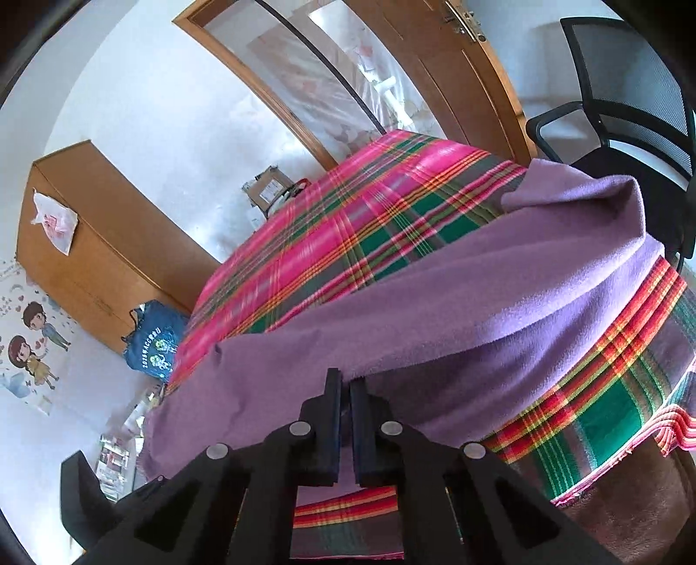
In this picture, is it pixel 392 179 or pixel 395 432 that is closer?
pixel 395 432

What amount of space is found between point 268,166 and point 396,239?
1392 mm

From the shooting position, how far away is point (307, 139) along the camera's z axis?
1.288 metres

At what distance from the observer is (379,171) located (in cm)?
44.8

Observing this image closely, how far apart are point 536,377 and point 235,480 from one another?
14.9cm

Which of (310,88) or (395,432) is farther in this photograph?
(310,88)

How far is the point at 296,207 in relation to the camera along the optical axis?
25.11 inches

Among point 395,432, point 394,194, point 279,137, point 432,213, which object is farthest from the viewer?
point 279,137

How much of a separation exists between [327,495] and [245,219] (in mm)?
1672

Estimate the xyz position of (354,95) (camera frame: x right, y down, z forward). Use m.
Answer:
(0.058, -1.366, 1.343)

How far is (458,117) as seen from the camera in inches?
43.36

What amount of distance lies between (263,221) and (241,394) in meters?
1.347

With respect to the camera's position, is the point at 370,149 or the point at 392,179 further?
the point at 370,149

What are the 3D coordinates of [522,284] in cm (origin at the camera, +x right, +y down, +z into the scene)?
(9.1, -1.1, 11.6)

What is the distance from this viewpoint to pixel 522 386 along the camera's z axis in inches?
4.71

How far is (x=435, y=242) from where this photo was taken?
0.245 meters

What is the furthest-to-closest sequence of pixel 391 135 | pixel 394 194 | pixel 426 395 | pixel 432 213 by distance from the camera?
pixel 391 135
pixel 394 194
pixel 432 213
pixel 426 395

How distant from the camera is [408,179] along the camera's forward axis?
357mm

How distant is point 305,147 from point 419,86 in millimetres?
872

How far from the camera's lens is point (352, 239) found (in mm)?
350

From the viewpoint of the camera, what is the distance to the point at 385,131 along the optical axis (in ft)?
5.006

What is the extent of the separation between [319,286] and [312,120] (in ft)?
5.268

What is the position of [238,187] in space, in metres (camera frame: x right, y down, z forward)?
(-0.642, -0.709, 1.407)
